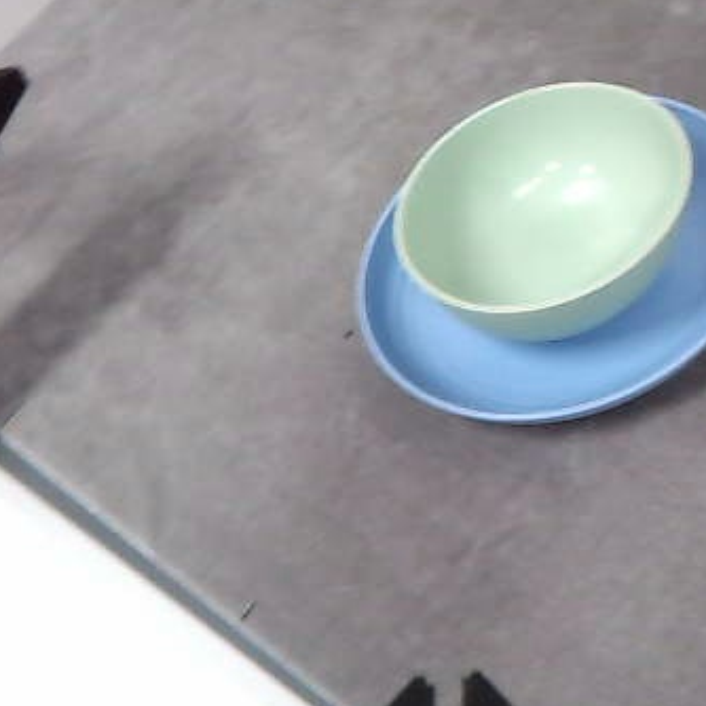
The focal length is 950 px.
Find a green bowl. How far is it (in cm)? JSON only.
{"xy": [537, 216], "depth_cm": 48.3}
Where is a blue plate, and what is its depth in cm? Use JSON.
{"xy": [472, 375], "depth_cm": 46.1}
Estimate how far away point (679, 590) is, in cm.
38.1
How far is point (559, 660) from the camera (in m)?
0.383
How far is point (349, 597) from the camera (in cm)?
42.8
